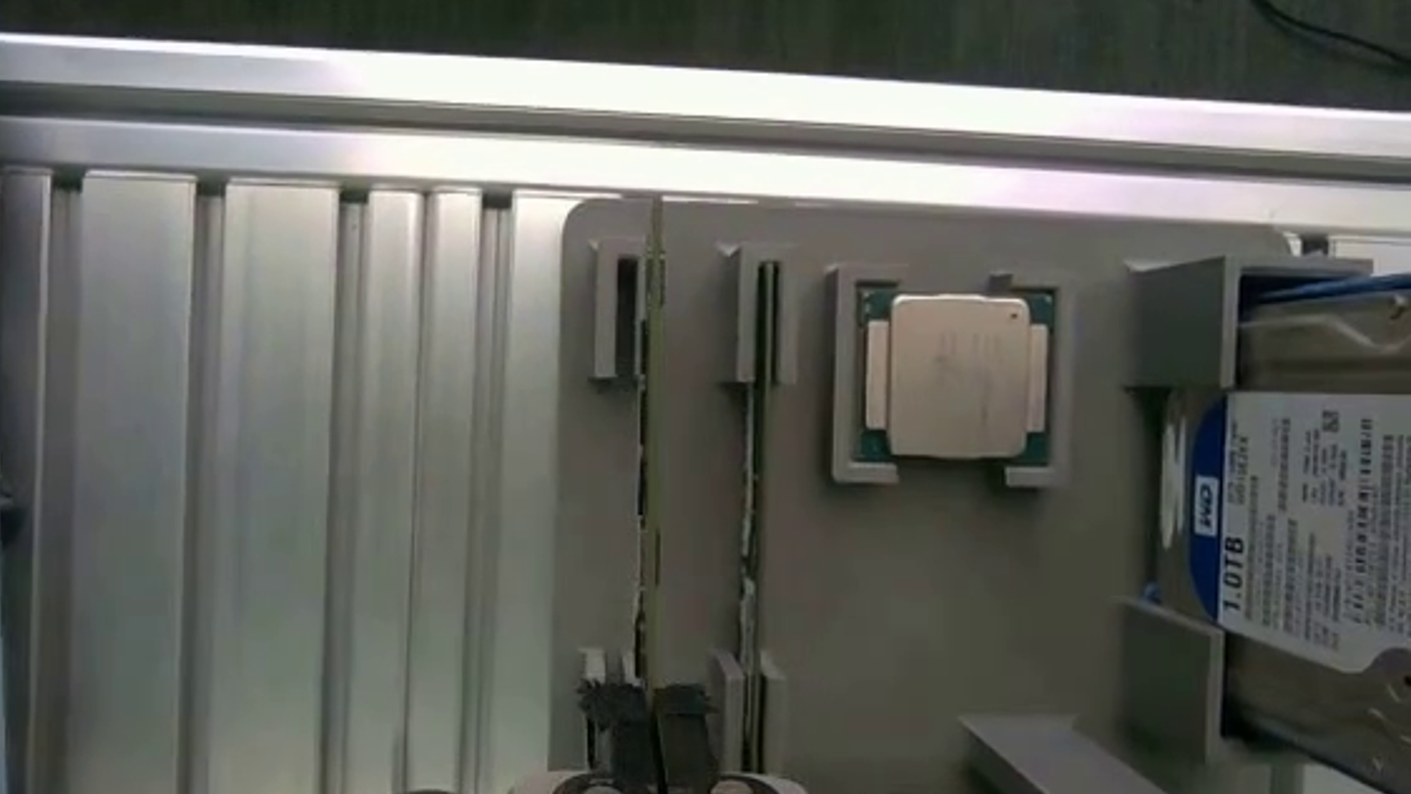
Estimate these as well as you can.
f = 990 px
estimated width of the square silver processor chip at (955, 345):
0.039 m
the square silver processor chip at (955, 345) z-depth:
0.262 m
